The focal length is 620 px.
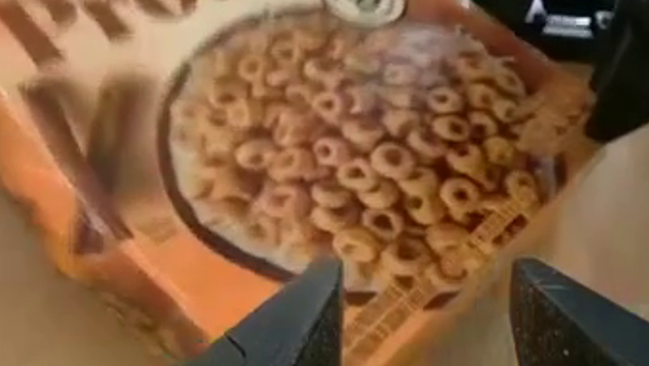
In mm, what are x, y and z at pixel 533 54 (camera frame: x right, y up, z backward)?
(95, 58, -274)

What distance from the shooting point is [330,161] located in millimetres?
222

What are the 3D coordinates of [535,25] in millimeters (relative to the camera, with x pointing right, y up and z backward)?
(135, 100, -385)

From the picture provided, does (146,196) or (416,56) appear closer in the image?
(146,196)

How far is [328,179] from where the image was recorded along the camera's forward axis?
218 mm

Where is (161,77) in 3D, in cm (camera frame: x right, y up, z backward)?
(-5.9, 3.9, -23.0)

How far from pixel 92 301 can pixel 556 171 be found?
0.630ft

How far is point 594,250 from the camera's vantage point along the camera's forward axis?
284mm

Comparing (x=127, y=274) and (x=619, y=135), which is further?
(x=619, y=135)

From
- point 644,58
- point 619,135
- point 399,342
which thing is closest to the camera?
point 399,342

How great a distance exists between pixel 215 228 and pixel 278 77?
69 millimetres

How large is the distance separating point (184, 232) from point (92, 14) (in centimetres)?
9.8

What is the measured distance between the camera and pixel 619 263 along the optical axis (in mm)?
279

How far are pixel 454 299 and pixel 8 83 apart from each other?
166 millimetres

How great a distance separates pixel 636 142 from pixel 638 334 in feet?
0.986

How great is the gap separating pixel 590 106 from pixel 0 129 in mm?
228

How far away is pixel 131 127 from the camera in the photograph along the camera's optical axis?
0.217 metres

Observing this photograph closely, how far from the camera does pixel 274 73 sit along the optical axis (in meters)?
0.241

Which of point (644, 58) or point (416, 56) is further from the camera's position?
point (416, 56)

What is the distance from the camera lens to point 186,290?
188 millimetres

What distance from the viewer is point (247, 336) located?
7.5 centimetres

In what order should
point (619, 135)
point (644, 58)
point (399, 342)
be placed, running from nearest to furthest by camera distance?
1. point (399, 342)
2. point (644, 58)
3. point (619, 135)

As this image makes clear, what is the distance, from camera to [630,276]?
0.898ft
